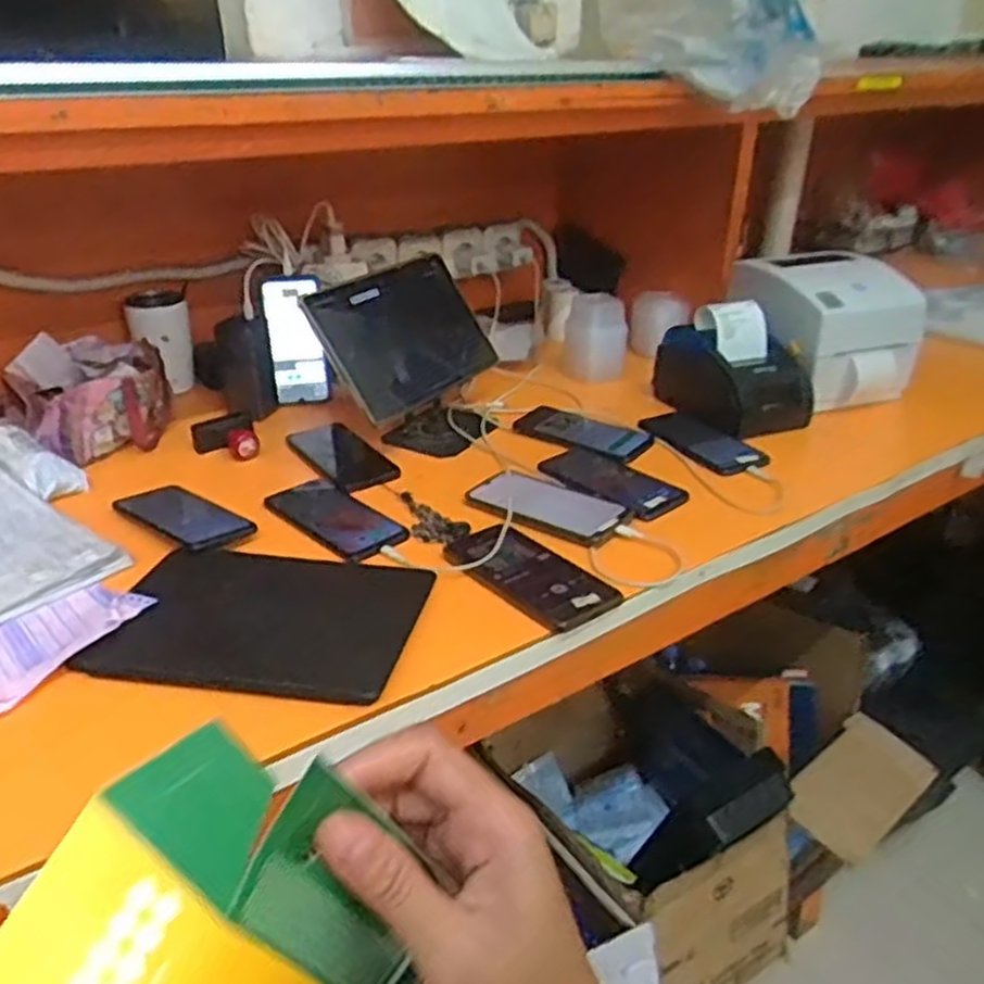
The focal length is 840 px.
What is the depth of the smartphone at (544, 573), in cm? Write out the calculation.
Edges: (461, 536), (596, 618)
Actual span parallel to the image plane ≈ 14.5 cm
Apparent span = √((596 − 461)² + (618 − 536)²) = 158 px
Depth = focal length × actual span / apparent span = 840 × 14.5 / 158 = 77.1 cm
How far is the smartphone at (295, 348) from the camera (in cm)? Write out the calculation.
Edges: (286, 276), (304, 403)
Actual span parallel to the image plane ≈ 17.3 cm
Apparent span = √((304 − 286)² + (403 − 276)²) = 128 px
Depth = focal length × actual span / apparent span = 840 × 17.3 / 128 = 113.5 cm
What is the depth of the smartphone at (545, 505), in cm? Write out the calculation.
Edges: (478, 484), (615, 530)
Actual span parallel to the image plane ≈ 15.0 cm
Apparent span = √((615 − 478)² + (530 − 484)²) = 145 px
Depth = focal length × actual span / apparent span = 840 × 15.0 / 145 = 86.9 cm
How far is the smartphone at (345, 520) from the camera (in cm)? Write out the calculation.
Edges: (264, 501), (408, 537)
Actual span parallel to the image plane ≈ 15.5 cm
Apparent span = √((408 − 264)² + (537 − 501)²) = 148 px
Depth = focal length × actual span / apparent span = 840 × 15.5 / 148 = 88.0 cm
